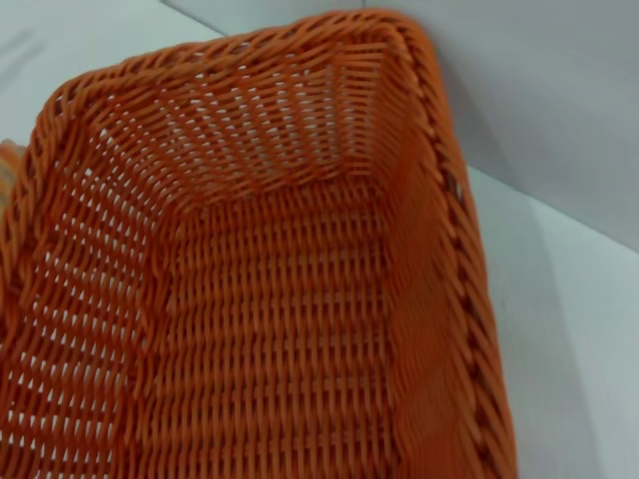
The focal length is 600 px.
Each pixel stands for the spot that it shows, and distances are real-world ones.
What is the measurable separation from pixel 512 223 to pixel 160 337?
7.55 inches

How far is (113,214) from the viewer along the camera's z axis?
328mm

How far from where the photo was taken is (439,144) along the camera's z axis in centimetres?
24.3

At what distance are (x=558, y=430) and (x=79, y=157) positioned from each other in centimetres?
26.2

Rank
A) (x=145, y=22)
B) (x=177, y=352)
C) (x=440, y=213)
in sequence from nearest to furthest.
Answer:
(x=440, y=213), (x=177, y=352), (x=145, y=22)

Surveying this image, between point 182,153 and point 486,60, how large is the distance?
171mm

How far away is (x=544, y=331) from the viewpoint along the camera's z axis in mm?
275

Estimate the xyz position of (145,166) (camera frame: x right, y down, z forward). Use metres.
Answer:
(-0.102, -0.042, 0.341)

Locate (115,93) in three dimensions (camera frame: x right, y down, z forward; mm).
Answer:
(-108, -76, 312)

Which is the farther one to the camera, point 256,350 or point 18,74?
point 18,74

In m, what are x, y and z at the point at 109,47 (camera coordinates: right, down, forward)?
(-0.174, -0.155, 0.489)

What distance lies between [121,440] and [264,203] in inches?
5.68

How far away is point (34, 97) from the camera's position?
18.75 inches

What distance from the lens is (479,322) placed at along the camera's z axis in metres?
0.200

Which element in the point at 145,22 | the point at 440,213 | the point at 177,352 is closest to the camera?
the point at 440,213

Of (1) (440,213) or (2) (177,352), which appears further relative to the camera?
(2) (177,352)

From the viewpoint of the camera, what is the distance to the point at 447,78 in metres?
0.293

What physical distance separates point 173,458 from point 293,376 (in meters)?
0.065

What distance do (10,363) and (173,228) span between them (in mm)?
123

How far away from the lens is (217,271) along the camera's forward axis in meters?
0.330

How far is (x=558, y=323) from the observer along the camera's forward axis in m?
0.276

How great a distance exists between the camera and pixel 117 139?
32.8 centimetres
